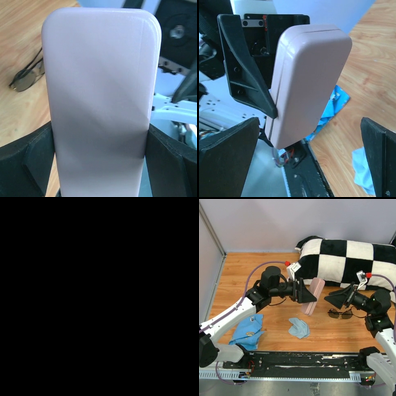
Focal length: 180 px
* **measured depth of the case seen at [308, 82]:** 16 cm
